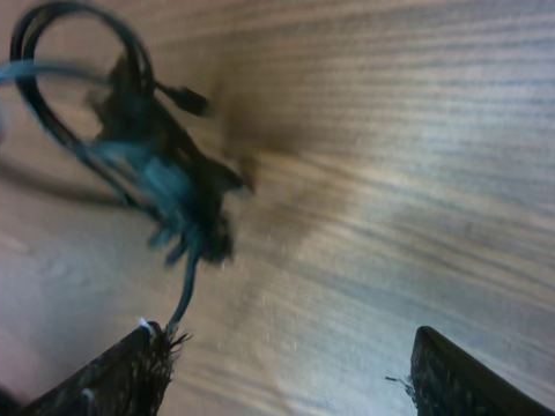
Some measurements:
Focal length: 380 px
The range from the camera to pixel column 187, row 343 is 31.6 cm.
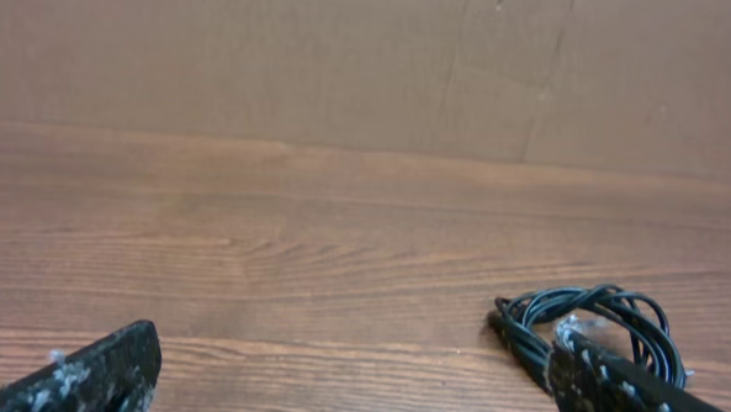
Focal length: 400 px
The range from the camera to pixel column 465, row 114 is 60.3 cm.
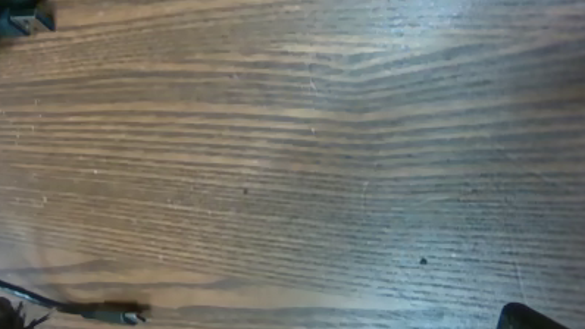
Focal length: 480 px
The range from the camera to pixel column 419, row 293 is 17.3 cm.
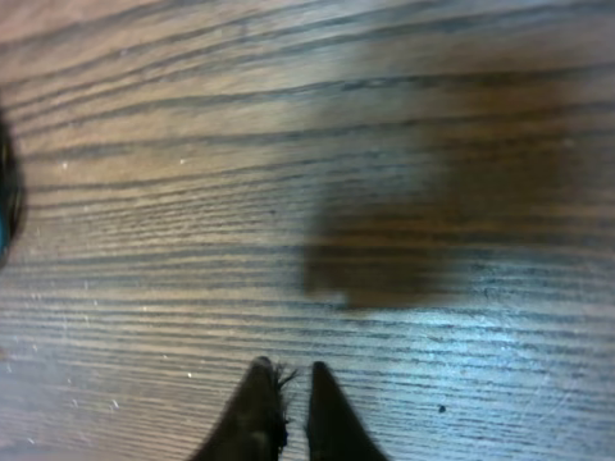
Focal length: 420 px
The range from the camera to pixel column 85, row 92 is 11.0 cm.
